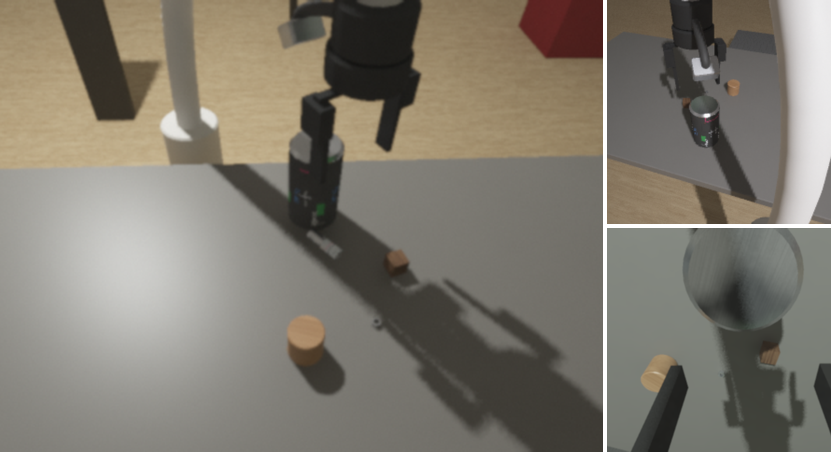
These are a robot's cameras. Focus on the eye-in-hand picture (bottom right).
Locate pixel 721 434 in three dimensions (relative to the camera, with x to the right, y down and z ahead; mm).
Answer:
(6, 191, 399)

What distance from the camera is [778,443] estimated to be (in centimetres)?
40.2

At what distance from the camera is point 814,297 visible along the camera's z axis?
0.223 metres

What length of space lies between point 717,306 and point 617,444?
0.469 meters

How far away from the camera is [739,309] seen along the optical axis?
0.112 m

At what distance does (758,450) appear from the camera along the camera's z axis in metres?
0.422

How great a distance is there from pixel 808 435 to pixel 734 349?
0.854ft

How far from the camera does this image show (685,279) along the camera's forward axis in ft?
0.359

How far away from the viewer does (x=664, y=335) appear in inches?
11.01

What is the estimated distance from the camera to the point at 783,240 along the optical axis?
9.0 centimetres

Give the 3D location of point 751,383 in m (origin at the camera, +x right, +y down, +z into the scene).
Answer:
(0.053, 0.070, 0.312)

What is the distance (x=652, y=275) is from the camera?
0.234 m

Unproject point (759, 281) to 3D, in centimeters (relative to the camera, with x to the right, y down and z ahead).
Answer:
(2.2, -3.1, 10.2)

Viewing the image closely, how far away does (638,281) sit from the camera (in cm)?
24.1

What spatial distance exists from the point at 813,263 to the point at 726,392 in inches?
9.17
